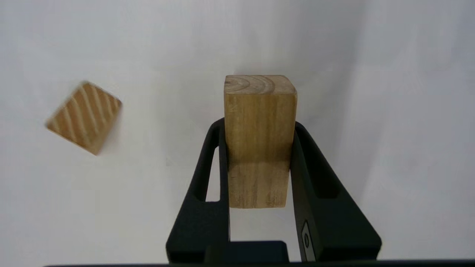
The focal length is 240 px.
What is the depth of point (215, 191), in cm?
17.9
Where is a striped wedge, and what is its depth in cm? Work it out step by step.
Location: (83, 117)
Opposite edges: (71, 141), (100, 88)
Size in pixels = √((100 − 71)² + (141 − 88)²) = 60 px
Physical size ≈ 3.6 cm
Depth = focal length × physical size / size in pixels = 240 × 3.6 / 60 = 14.4 cm
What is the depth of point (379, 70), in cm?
13.3
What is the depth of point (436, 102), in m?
0.139
